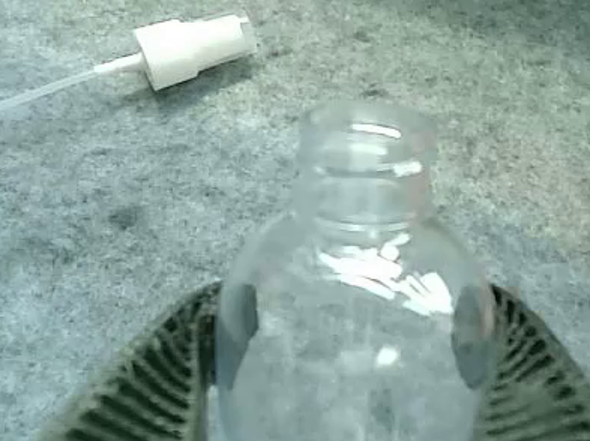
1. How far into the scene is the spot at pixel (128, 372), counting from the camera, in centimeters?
Roughly 9.9 centimeters.
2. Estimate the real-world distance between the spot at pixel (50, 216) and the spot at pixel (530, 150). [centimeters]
Roughly 17.3 centimeters.
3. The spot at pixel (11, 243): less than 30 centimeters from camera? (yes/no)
Yes.
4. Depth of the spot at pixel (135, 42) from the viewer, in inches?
Roughly 10.5 inches.
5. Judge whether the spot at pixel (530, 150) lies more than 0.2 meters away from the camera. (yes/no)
Yes.
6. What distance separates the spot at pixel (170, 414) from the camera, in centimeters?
Roughly 9.5 centimeters.
